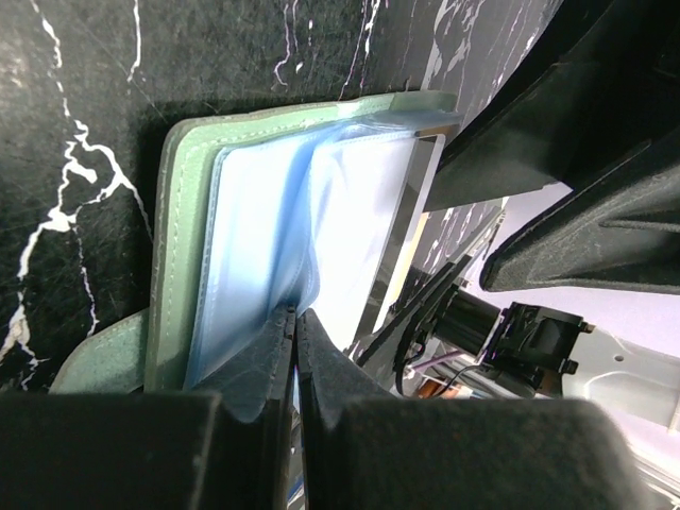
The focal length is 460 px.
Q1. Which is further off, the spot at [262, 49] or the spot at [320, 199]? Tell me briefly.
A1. The spot at [320, 199] is the farther one.

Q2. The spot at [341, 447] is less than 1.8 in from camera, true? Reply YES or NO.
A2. YES.

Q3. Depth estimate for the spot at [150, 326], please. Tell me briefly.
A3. About 3.6 in from the camera.

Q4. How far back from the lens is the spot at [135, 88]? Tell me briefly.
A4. That's 2.7 in.

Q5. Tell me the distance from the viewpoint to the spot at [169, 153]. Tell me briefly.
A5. I'd say 2.9 in.

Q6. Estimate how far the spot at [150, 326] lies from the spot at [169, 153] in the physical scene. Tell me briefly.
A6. Approximately 1.5 in.

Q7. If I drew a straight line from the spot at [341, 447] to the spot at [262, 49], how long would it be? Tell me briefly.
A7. Just about 3.2 in.

